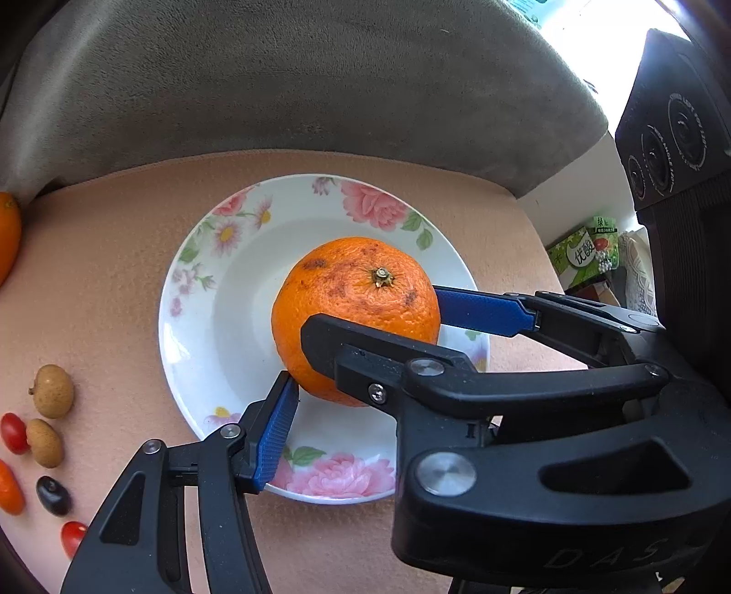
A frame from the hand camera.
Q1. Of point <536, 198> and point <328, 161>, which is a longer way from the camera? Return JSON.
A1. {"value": "point <536, 198>"}

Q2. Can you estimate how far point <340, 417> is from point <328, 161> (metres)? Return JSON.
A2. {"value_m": 0.17}

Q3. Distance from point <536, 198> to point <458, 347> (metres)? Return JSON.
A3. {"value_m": 0.35}

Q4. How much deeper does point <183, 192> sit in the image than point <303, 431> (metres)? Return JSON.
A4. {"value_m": 0.03}

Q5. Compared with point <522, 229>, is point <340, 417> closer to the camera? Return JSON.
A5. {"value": true}

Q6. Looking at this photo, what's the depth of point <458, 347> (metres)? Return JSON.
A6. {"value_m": 0.16}

